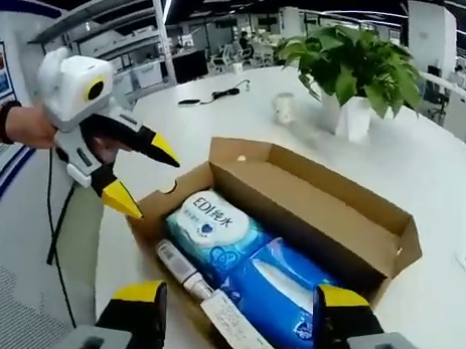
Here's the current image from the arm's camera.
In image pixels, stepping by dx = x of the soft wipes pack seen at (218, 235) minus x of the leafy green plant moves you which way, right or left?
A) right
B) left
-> B)
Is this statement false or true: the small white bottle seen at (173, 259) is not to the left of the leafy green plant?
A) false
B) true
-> A)
